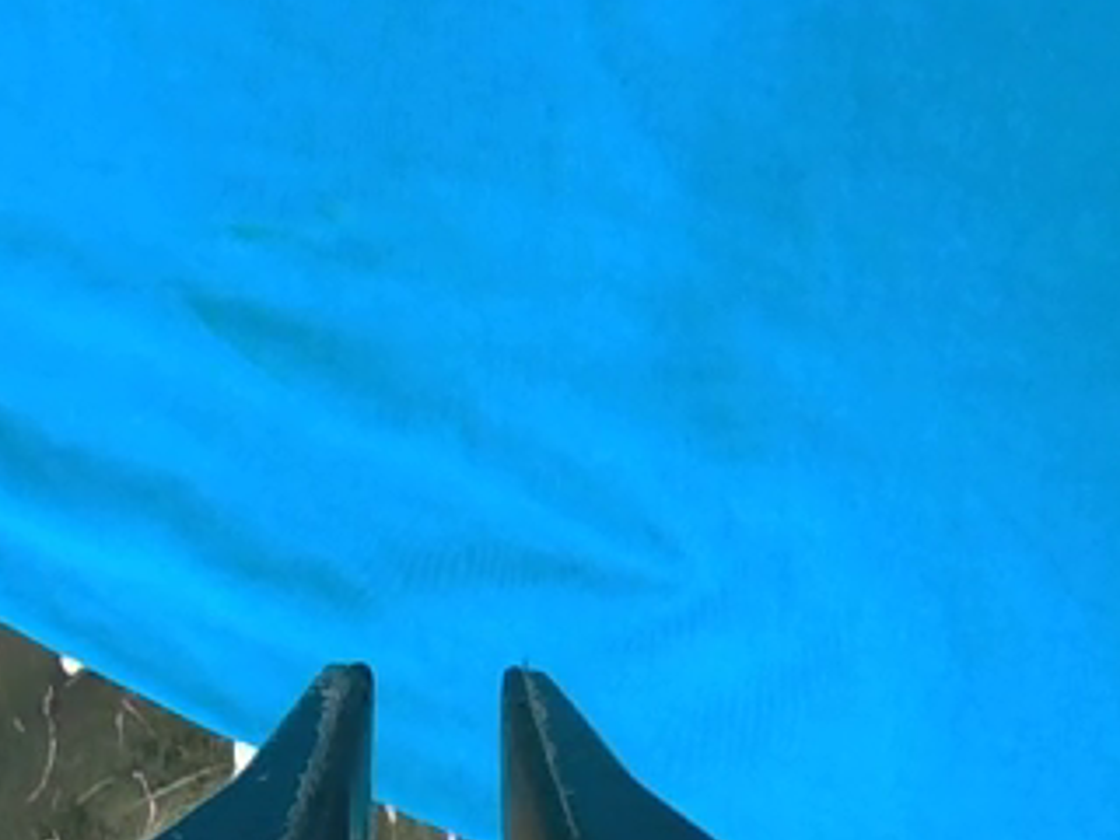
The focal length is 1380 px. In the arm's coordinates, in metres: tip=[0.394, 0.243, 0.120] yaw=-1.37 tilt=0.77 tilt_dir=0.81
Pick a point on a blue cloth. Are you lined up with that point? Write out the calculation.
Blue cloth: at (820, 208)
Spot straight below the gripper: (734, 490)
Offset right in the picture ≈ 0.013 m
Offset up in the picture ≈ 0.047 m
Picture right, in the arm's axes = (cos(yaw), sin(yaw)) = (cos(-1.37), sin(-1.37)) = (0.199, -0.980)
Picture up, in the arm's axes = (-sin(yaw), cos(yaw)) = (0.980, 0.199)
Move = offset right · picture right + offset up · picture up = 0.013 · (0.199, -0.980) + 0.047 · (0.980, 0.199) = (0.049, -0.003) m
Goal = tip + move = (0.394, 0.243) + (0.049, -0.003) = (0.443, 0.240) m
Distance to move = √(0.049² + (-0.003)²) = 0.049 m
Lined up (within 0.02 m)? 0.049 ≥ 0.02, so no
